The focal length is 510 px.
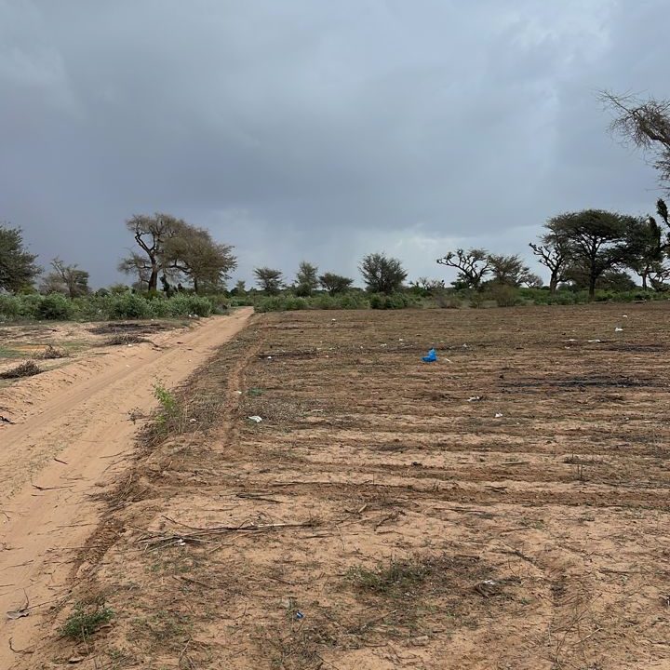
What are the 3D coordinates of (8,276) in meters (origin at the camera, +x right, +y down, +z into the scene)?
(-19.10, -3.41, 29.80)

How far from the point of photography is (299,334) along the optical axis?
16.3 m

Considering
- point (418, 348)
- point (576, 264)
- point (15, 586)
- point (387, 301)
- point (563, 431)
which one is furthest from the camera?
point (576, 264)

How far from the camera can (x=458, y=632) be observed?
233 cm

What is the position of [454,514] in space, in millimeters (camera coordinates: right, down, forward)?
(812, 1217, 3457)

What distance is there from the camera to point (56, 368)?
28.5ft

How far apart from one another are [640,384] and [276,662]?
22.7ft

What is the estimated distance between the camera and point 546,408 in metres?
6.09

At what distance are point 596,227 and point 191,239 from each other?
30920 mm

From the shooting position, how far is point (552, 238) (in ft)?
128

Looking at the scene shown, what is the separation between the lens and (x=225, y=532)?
3.27 m

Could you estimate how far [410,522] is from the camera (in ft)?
11.0

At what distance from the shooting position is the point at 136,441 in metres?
5.50

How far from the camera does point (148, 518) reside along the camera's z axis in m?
3.51

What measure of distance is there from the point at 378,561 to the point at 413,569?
21 centimetres

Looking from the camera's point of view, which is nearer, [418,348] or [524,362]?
[524,362]

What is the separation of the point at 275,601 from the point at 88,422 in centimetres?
448

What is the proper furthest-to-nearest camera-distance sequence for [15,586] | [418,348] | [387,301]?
[387,301] > [418,348] > [15,586]

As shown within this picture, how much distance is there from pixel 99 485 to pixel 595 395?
5.91m

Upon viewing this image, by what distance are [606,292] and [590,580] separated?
40303 millimetres

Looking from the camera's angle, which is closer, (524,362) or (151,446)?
(151,446)

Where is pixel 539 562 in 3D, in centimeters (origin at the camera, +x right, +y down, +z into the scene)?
(114, 127, 283)

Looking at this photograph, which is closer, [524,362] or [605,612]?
[605,612]
